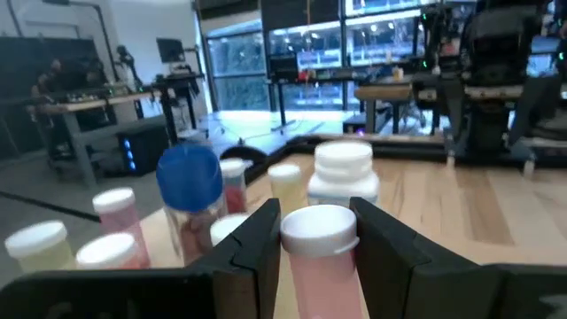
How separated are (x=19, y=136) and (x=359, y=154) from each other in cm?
459.4

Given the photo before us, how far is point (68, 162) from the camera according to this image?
2875 millimetres

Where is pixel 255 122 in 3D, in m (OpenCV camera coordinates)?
(-0.455, -0.586, 4.249)

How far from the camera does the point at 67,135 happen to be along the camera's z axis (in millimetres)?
2710

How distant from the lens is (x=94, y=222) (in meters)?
2.14

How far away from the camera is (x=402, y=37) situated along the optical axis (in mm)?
3428

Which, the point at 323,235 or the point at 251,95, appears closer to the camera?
the point at 323,235

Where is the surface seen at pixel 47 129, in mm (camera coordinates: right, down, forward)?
(-2385, -325, 2830)

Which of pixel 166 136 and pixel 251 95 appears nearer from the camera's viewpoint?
pixel 166 136

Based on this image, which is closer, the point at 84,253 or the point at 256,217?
the point at 256,217

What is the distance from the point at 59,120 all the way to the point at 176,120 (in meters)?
1.34

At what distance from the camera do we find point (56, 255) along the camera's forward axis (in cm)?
16.9

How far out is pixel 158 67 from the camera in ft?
12.60

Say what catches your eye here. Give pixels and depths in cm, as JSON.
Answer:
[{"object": "larger white bottle", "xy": [344, 175], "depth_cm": 18.8}, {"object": "pink bottle", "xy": [321, 261], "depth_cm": 9.2}]

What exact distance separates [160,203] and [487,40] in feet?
8.12

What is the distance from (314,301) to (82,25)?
471.7 cm

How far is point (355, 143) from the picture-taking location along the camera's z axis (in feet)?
0.68

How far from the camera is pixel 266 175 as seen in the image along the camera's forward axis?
0.53 meters
